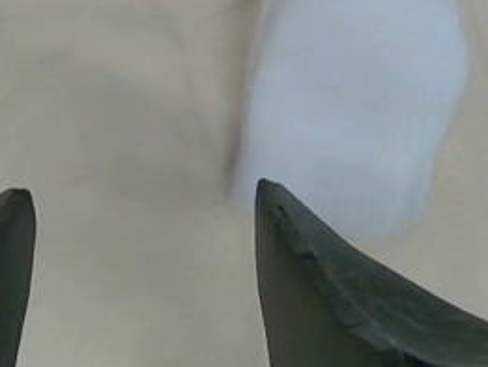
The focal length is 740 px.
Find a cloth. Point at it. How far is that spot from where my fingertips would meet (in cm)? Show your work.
Where the fingertips would meet: pixel (142, 202), depth: about 14.9 cm
Cloth: pixel (358, 49), depth: about 20.0 cm
Forward = object depth - fingertip depth = 20.0 - 14.9 = 5.1 cm
Right of the fingertips: about 5.7 cm
Down from the fingertips: about -3.5 cm
Straight-line distance = sqrt(forward^2 + right^2 + down^2) = sqrt(5.1^2 + 5.7^2 + (-3.5)^2) = 8.4 cm
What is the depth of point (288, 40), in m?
0.20
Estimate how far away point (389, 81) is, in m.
0.20
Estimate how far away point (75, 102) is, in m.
0.20
